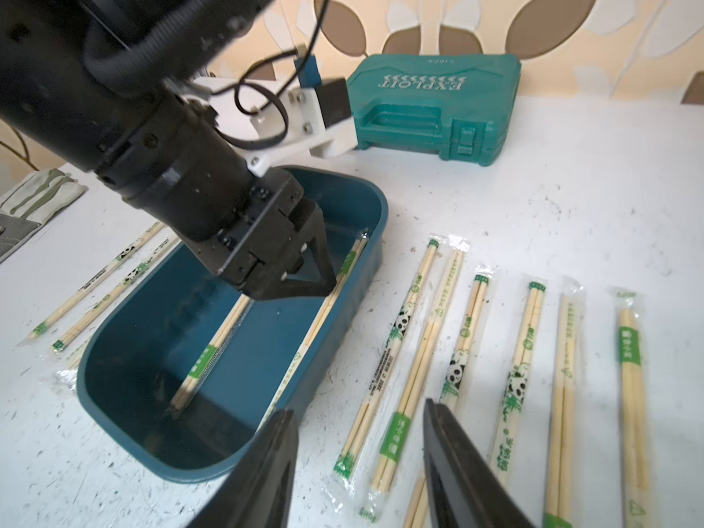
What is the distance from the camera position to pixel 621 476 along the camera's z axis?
0.179 m

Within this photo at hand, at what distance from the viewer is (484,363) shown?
230mm

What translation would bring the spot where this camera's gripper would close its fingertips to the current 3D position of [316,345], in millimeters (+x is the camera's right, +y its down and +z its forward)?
(-26, 2, 107)

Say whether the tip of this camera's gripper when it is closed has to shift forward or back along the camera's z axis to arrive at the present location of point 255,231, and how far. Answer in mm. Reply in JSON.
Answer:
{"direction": "forward", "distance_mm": 76}

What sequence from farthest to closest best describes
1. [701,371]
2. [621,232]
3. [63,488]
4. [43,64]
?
[621,232] → [63,488] → [701,371] → [43,64]

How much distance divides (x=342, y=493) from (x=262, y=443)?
15.1 centimetres

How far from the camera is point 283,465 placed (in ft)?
0.278

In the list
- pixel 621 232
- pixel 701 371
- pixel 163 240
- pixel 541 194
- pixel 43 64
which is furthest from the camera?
pixel 163 240

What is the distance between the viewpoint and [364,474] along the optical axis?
20.0cm

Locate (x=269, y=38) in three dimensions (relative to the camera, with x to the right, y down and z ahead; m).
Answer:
(-0.173, -0.444, 0.617)

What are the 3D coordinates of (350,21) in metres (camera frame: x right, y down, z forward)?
(-0.002, -0.407, 0.526)

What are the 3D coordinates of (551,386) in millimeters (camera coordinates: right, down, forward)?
(143, 82, 213)

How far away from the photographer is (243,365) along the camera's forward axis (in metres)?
0.258

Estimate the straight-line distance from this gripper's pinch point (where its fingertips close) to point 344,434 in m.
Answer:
0.137

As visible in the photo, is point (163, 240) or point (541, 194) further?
point (163, 240)

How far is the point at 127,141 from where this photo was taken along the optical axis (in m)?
0.131

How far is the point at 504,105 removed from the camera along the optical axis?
346 millimetres

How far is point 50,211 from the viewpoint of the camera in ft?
1.500

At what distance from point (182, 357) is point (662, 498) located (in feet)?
1.153

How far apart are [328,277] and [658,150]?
405 mm

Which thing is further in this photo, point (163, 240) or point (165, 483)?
point (163, 240)

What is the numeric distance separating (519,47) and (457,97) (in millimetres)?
177

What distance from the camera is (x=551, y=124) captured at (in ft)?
1.299

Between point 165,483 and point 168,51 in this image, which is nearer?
point 168,51

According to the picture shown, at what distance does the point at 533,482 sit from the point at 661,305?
0.562ft

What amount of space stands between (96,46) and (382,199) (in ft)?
0.654

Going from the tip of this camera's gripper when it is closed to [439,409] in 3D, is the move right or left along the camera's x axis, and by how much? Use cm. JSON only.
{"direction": "right", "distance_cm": 2.6}
